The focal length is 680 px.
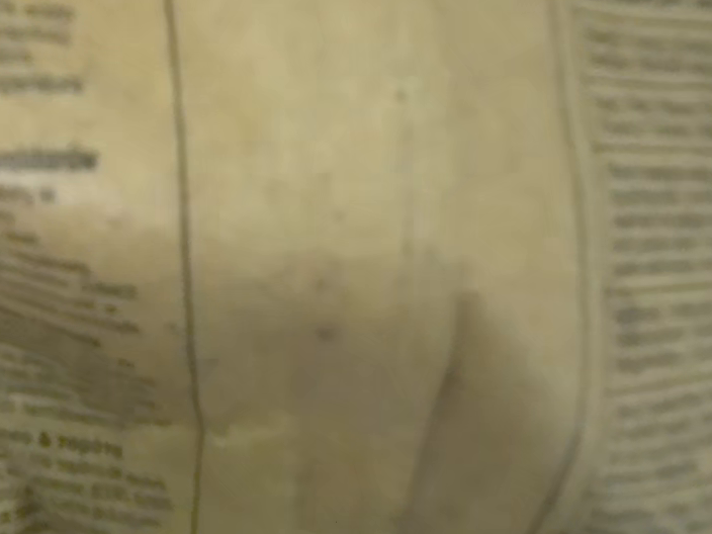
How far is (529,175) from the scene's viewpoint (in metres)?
0.074

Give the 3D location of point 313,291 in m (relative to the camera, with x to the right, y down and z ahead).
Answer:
(-0.005, 0.002, 0.070)

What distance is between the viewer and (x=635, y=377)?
0.082 meters

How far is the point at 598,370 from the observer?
0.080 meters

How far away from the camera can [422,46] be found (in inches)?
2.73

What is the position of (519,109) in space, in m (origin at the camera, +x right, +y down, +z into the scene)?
(0.015, -0.014, 0.073)

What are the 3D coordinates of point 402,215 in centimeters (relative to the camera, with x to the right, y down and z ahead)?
(0.4, -0.5, 7.1)

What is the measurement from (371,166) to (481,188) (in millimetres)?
12

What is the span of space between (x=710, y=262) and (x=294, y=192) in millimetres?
46

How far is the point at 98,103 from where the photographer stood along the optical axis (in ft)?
0.203

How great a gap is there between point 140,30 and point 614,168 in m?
0.049

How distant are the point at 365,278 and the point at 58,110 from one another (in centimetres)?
3.4

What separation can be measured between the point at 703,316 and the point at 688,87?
0.023 m

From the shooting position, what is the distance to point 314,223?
68mm

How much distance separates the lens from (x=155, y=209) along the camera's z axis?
6.4 centimetres

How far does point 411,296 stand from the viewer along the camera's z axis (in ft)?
0.239

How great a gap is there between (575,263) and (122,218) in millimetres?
47

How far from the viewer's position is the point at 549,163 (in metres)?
0.075
